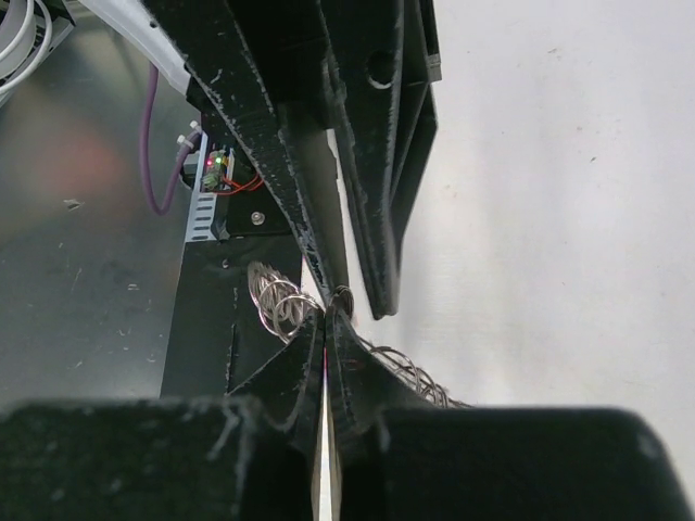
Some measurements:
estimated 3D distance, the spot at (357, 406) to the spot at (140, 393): 0.41 metres.
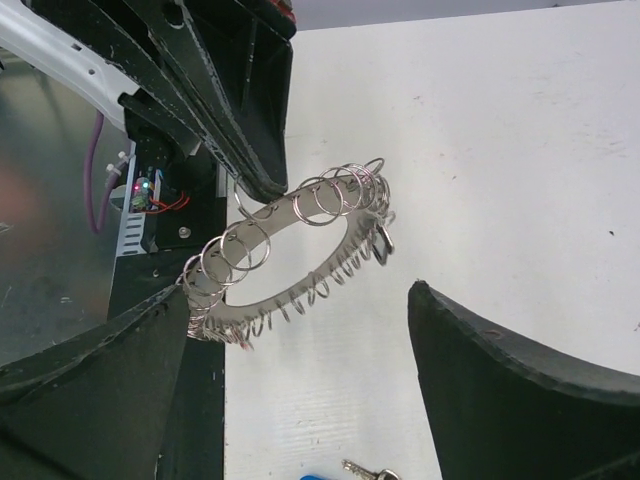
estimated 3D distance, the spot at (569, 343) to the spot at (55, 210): 0.58 metres.
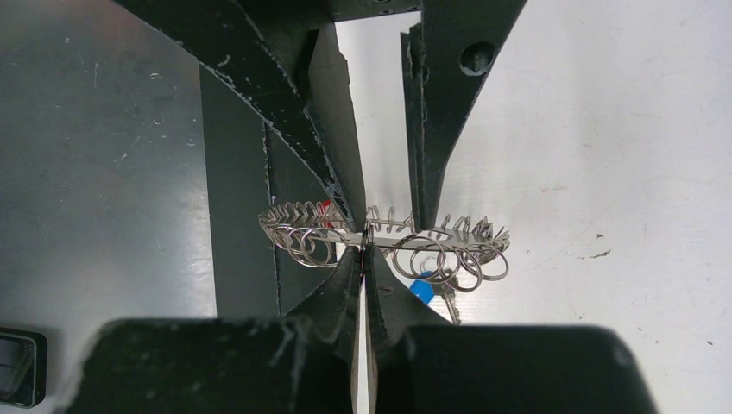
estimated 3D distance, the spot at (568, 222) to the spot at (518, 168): 0.06 metres.
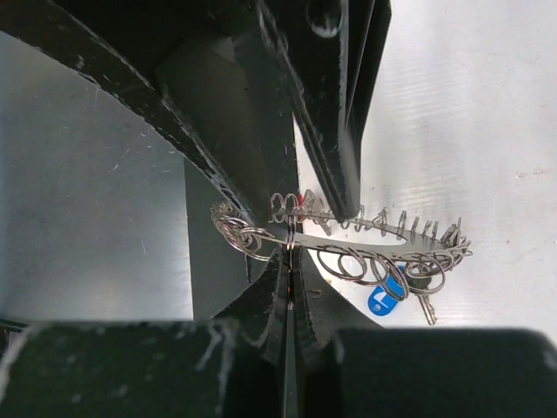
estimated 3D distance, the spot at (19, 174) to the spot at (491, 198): 0.56 metres.
